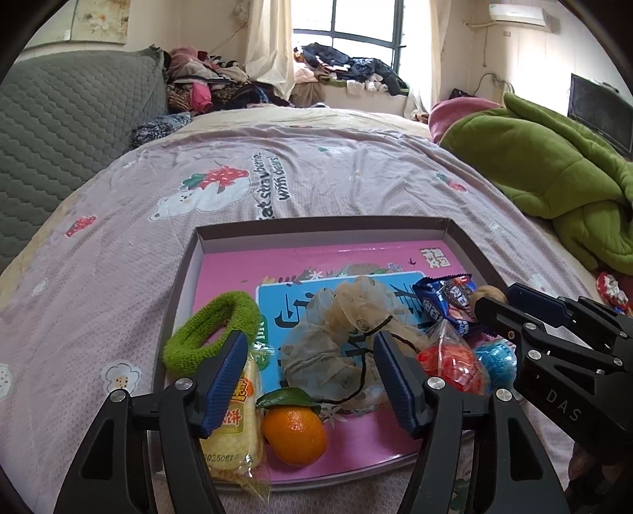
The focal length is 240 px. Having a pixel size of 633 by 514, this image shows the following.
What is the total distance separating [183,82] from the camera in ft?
3.533

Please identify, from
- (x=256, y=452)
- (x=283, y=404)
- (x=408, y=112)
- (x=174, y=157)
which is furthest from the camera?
(x=408, y=112)

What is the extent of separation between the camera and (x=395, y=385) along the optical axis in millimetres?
79

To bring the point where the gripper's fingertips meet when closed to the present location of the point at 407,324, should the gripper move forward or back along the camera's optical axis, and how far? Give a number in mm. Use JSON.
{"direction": "forward", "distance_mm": 32}

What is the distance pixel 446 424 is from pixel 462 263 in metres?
0.245

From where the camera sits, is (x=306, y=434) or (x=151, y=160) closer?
(x=306, y=434)

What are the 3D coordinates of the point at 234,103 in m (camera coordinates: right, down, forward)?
(-0.526, -1.133, 1.308)

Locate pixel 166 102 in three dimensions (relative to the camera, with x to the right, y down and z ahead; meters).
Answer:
(-0.901, -1.045, 1.035)

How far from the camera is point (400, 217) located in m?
0.263

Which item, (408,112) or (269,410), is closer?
(269,410)

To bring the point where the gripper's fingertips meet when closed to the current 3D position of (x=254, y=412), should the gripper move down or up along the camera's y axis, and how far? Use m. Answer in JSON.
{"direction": "down", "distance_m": 0.040}

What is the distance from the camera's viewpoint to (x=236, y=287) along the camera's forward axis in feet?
0.705

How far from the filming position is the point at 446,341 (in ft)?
0.379

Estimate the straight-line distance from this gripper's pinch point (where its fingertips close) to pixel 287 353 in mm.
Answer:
32

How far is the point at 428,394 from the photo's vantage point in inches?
2.67

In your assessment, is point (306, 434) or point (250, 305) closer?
point (306, 434)

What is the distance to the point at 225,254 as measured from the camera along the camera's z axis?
0.242 meters

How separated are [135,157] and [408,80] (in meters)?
3.090

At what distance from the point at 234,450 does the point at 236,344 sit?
0.185 feet

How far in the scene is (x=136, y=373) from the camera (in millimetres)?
141

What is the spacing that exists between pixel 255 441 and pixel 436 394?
0.287ft

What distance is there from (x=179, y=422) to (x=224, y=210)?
290 millimetres

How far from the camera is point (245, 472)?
8.5 cm

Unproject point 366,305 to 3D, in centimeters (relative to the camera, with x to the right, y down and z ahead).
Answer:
(3.3, 2.1, 14.4)

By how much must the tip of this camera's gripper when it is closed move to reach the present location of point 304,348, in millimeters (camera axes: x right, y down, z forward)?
(-5, 14, 19)

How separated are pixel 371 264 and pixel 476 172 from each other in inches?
17.32

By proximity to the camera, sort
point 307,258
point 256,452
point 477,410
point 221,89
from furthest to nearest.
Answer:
point 221,89
point 307,258
point 256,452
point 477,410
